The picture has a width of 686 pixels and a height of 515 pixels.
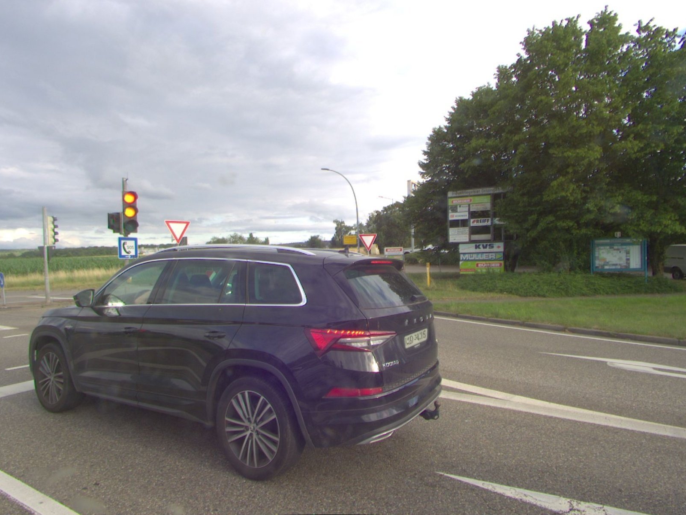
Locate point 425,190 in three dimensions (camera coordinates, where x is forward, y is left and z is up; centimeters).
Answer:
(2740, -527, 416)

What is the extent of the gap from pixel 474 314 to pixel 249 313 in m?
9.82

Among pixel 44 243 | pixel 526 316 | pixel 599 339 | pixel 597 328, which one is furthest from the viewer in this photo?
pixel 44 243

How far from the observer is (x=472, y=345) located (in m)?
8.20

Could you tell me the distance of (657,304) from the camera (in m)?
14.3

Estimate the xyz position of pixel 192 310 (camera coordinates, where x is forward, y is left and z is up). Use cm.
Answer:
(335, 122, -41)

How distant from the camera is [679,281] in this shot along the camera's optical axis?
22753 millimetres

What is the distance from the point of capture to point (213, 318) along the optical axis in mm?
3108

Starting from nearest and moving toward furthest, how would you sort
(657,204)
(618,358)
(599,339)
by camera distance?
(618,358) → (599,339) → (657,204)

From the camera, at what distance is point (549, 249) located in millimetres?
21108

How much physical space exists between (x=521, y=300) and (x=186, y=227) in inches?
503

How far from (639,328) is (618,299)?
7.42 m

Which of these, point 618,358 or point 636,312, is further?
point 636,312

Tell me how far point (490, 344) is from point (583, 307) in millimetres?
7224

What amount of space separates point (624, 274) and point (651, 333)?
45.4 feet

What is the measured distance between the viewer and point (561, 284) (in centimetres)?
1838

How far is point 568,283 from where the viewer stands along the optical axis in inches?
723

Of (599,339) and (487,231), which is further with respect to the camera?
(487,231)

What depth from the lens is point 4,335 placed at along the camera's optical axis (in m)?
9.27

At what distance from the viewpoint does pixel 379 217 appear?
55949 millimetres

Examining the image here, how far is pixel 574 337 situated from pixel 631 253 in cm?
1325

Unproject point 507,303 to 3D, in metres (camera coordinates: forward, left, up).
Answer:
(14.63, -5.63, -1.53)

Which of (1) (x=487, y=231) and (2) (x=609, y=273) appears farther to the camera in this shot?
(1) (x=487, y=231)
